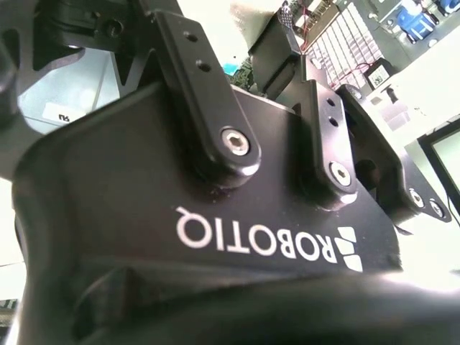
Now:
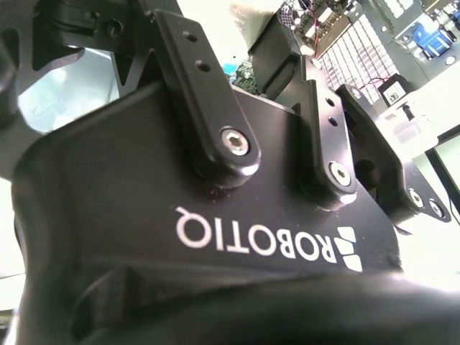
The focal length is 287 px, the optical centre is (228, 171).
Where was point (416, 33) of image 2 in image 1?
[400, 16]
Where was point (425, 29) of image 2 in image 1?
[408, 12]
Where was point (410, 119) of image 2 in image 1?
[393, 102]
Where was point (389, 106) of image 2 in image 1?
[373, 89]
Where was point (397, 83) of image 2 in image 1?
[381, 66]
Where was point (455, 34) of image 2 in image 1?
[438, 17]
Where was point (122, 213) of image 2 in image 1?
on the gripper
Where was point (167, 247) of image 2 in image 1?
on the gripper
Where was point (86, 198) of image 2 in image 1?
on the gripper
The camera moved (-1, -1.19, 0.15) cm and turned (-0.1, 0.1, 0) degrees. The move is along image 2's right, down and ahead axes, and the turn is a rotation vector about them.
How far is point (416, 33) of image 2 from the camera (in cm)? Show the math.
In image 1: (400, 16)
Lens distortion: small
With the camera's turn undone = (400, 16) rotated by (0.1, -0.1, 0) degrees = (399, 16)
Parallax in x = 399 - 416 = -17 px
Pixels from centre = 399 - 228 = 171 px
Depth = (focal length * move right - pixels from centre * move ahead) / parallax = (287 * (-1) - 171 * 0.15) / (-17) = (-287 - 25.65) / (-17) = -312.65 / (-17) = 18.4 cm
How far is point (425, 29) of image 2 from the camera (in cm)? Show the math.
In image 1: (408, 12)
Lens distortion: small
With the camera's turn undone = (408, 12) rotated by (0.1, -0.1, 0) degrees = (407, 12)
Parallax in x = 407 - 425 = -18 px
Pixels from centre = 407 - 228 = 179 px
Depth = (focal length * move right - pixels from centre * move ahead) / parallax = (287 * (-1) - 179 * 0.15) / (-18) = (-287 - 26.85) / (-18) = -313.85 / (-18) = 17.4 cm
